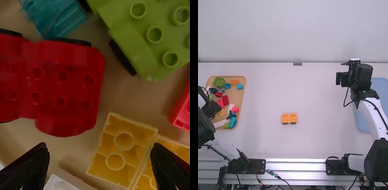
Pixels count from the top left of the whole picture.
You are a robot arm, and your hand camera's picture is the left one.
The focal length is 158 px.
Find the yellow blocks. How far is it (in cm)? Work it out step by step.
Location: (121, 152)
Edge pixels: (99, 143), (144, 160)
Size in pixels = √((144 - 99)² + (160 - 143)²) = 48 px
Physical size ≈ 3.2 cm
Depth = focal length × physical size / size in pixels = 158 × 3.2 / 48 = 10.5 cm
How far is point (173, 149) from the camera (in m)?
0.109
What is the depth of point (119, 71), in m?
0.115
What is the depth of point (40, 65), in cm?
9.3
